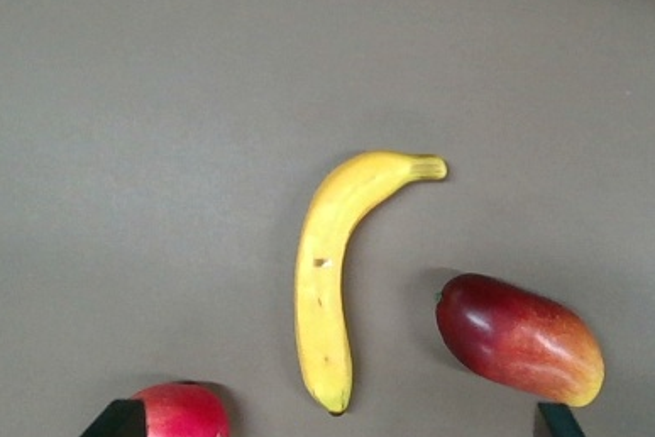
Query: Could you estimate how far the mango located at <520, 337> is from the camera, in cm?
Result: ~41.9 cm
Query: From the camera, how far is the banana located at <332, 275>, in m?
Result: ~0.447 m
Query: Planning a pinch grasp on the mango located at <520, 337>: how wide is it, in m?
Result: ~0.063 m
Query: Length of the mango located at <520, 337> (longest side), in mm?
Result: ~118 mm
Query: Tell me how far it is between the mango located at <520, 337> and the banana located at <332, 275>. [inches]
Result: ~5.1 in
